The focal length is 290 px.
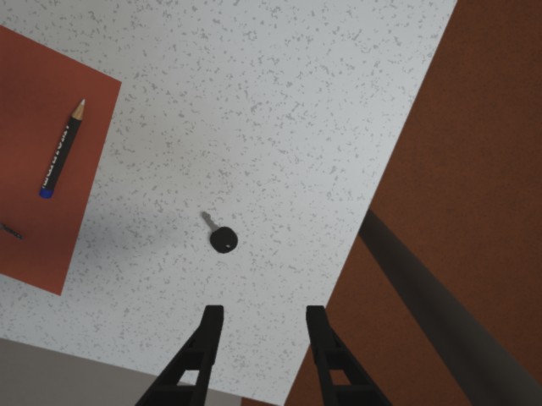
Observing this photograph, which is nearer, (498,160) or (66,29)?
(66,29)

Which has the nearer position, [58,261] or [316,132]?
[316,132]

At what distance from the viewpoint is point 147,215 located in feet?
0.819

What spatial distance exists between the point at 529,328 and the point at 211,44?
1808mm

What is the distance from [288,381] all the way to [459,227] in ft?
3.849

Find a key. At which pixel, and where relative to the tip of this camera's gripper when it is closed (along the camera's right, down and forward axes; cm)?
(221, 236), offset (-4.0, -2.0, 12.0)

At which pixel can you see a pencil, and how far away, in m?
[63,152], 0.226 m

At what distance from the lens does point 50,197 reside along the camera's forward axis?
241 millimetres

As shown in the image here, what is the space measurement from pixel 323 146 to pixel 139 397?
0.645 m

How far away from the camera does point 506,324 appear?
4.376 ft

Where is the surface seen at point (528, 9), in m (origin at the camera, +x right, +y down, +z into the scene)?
(0.848, -0.638, 0.961)

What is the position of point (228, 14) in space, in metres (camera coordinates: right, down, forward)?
(-0.030, -0.132, 0.203)

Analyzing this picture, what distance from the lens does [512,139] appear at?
1.087m

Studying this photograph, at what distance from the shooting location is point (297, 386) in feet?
4.809

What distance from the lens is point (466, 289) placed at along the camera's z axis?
4.209ft

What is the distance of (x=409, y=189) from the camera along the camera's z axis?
1.152 metres

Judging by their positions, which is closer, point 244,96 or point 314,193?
point 244,96

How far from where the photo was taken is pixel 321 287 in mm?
268

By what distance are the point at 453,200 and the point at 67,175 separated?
128.4 cm

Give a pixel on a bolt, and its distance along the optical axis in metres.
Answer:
(11, 232), 0.252 metres
